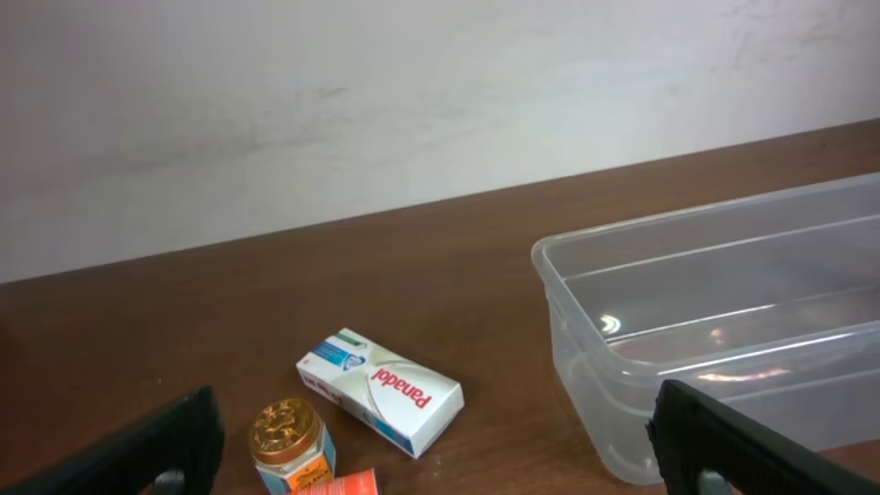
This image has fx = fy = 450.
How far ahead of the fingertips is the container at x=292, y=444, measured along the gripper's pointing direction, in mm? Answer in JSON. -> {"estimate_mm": 98}
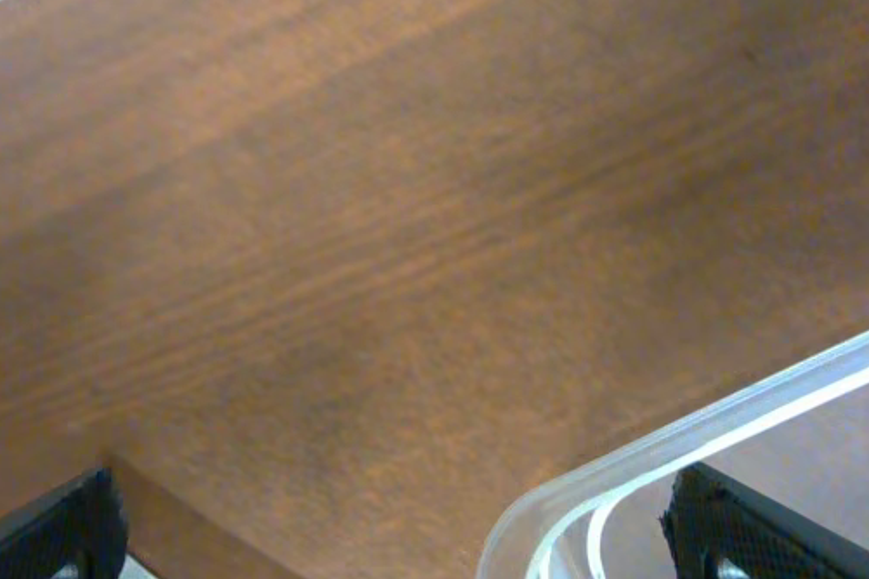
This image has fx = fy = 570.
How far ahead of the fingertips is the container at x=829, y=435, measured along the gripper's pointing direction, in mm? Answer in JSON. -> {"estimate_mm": 61}
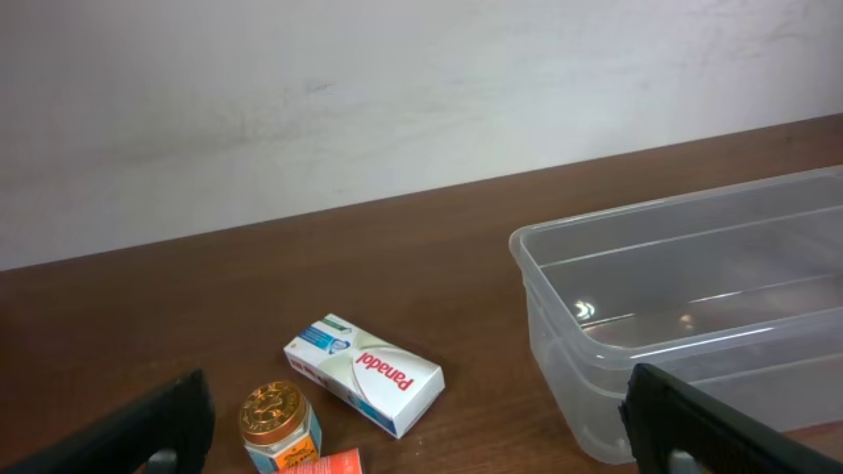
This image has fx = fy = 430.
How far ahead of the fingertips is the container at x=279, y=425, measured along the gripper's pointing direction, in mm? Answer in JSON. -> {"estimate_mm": 97}
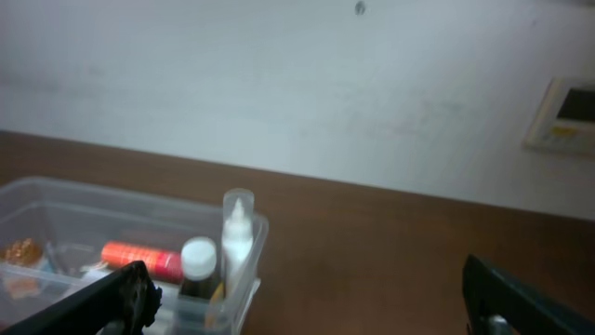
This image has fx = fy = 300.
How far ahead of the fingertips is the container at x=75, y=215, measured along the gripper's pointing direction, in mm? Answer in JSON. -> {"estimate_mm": 250}
